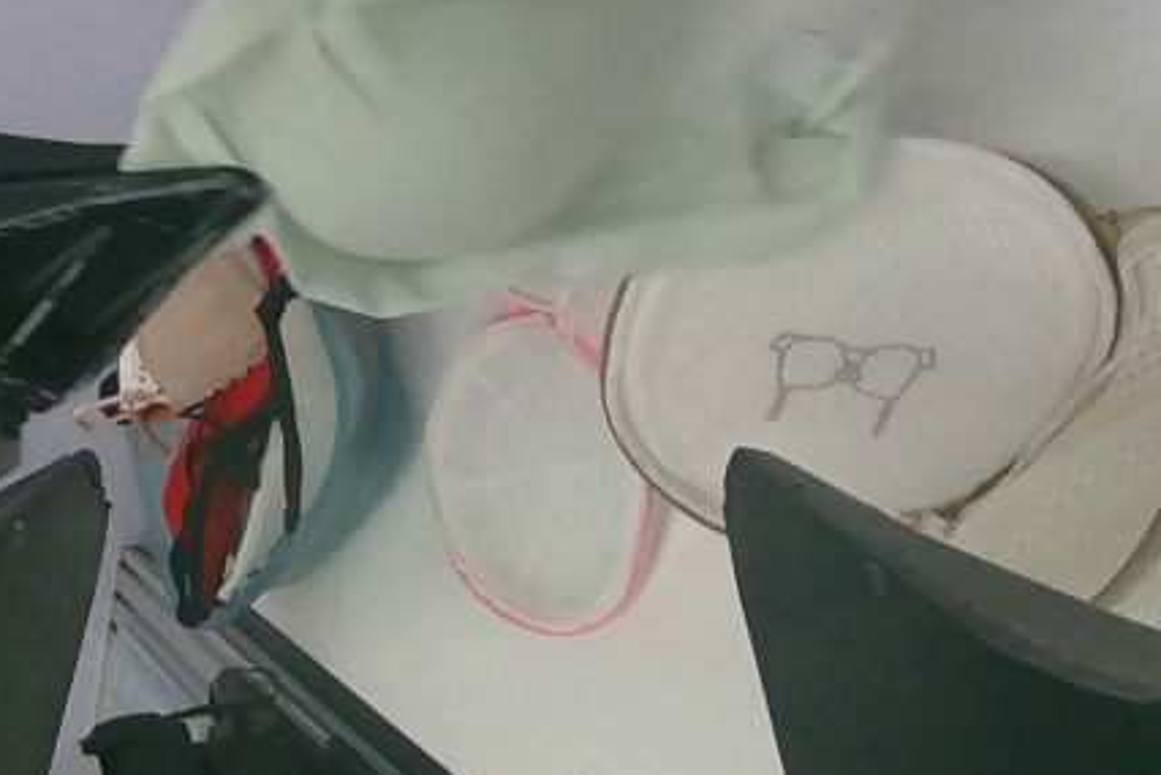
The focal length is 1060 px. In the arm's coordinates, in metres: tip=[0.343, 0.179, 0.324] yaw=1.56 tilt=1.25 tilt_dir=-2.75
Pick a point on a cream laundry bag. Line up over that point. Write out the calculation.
Cream laundry bag: at (490, 88)
Where the gripper would land: (1143, 509)
Offset right in the image: about -0.050 m
Offset up in the image: about 0.092 m
Image right, in the arm's axes = (cos(yaw), sin(yaw)) = (cos(1.56), sin(1.56)) = (0.011, 1.000)
Image up, in the arm's axes = (-sin(yaw), cos(yaw)) = (-1.000, 0.011)
Move = offset right * image right + offset up * image up = -0.050 * (0.011, 1.000) + 0.092 * (-1.000, 0.011) = (-0.093, -0.049) m
Goal = tip + move = (0.343, 0.179) + (-0.093, -0.049) = (0.250, 0.130) m
Length of the move = sqrt((-0.093)^2 + (-0.049)^2) = 0.105 m
Lined up to begin with (within 0.02 m)? 0.105 >= 0.02, so no
